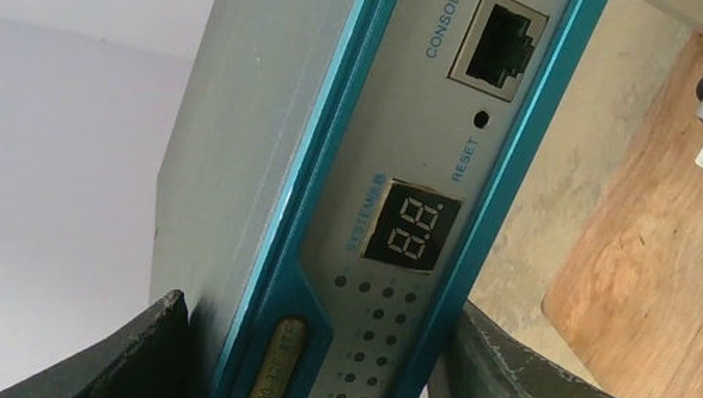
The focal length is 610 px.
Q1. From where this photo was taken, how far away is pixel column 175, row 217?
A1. Looks like 23.2 cm.

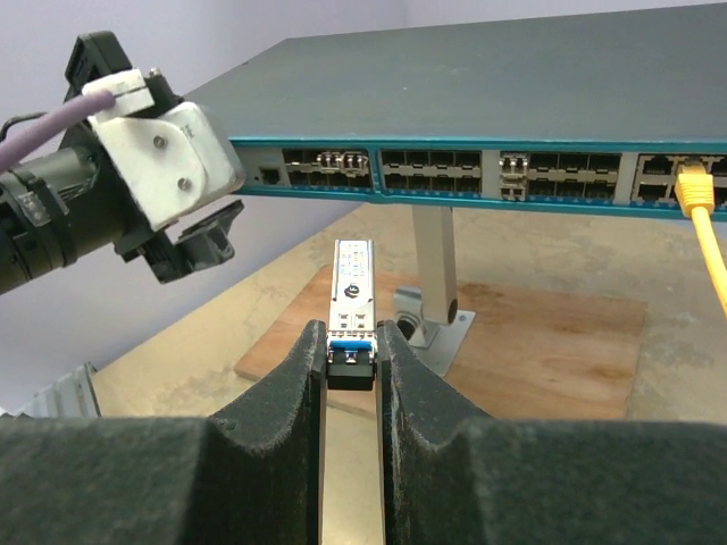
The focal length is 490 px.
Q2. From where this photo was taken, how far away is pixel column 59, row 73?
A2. Looks like 59.9 cm.

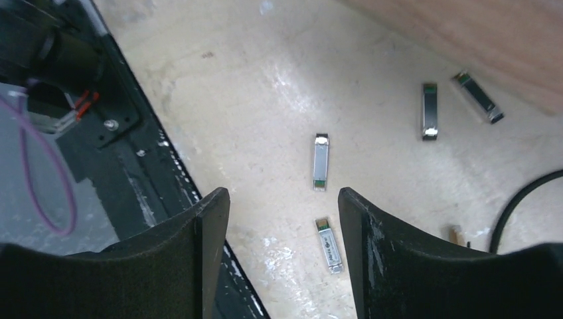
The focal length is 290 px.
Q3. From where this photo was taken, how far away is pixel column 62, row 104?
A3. Looks like 34.2 cm.

